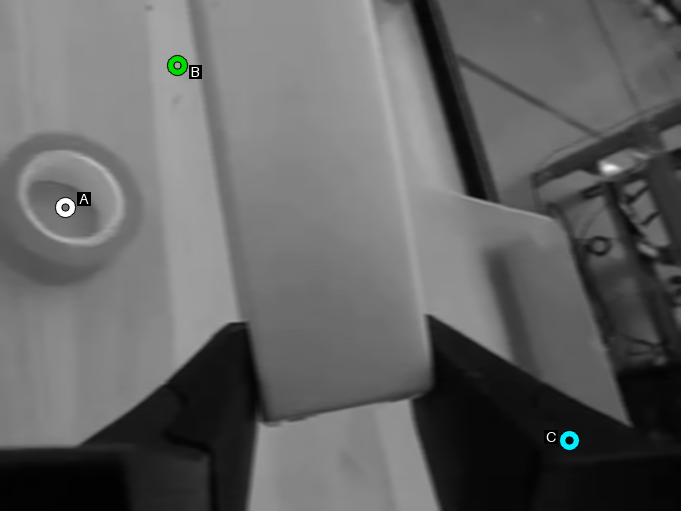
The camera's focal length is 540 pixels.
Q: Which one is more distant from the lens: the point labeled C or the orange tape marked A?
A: The orange tape marked A, it's more distant.
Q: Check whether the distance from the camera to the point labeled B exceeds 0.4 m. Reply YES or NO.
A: NO
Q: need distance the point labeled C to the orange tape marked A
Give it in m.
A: Straight line: 0.23 m.
